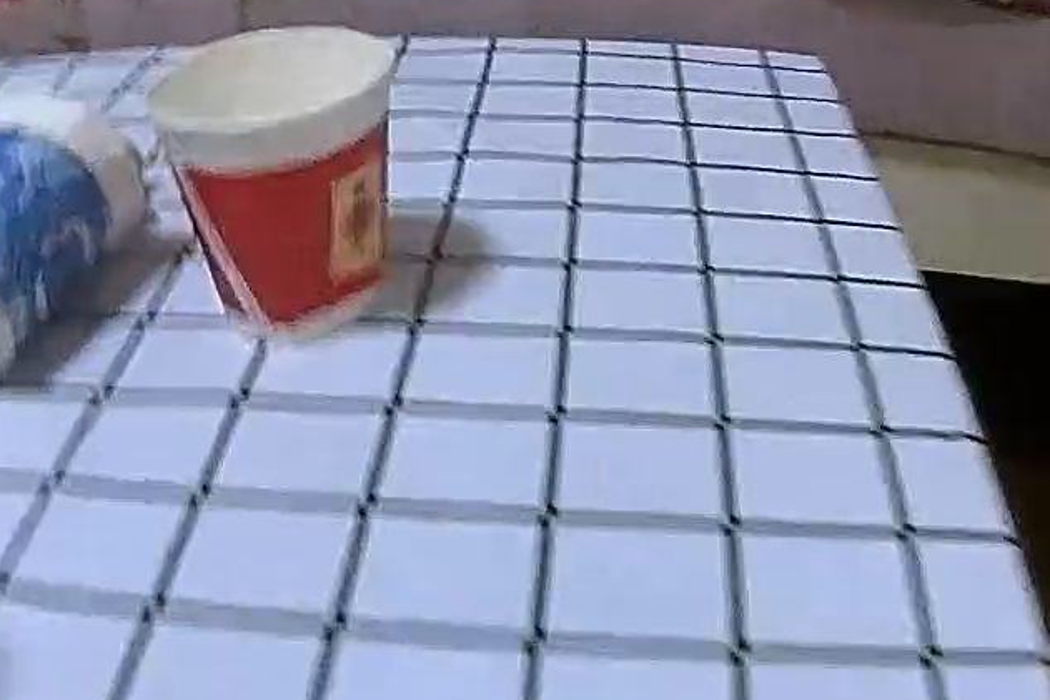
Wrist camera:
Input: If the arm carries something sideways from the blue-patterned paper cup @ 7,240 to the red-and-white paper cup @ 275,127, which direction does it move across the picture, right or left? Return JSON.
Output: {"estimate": "right"}
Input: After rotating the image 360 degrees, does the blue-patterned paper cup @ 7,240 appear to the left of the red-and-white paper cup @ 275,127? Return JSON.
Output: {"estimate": "yes"}
